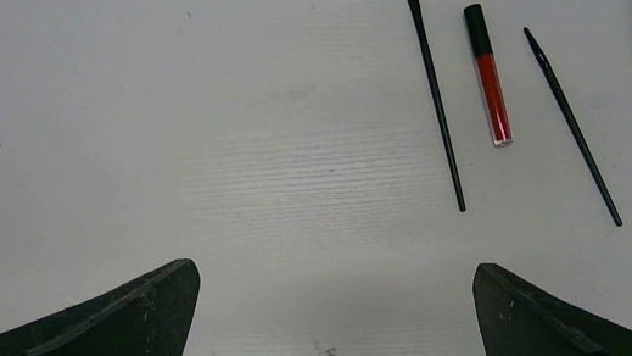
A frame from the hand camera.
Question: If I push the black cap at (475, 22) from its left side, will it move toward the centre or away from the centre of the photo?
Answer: Away from the centre

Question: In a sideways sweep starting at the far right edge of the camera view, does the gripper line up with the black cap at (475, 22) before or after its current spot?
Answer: Before

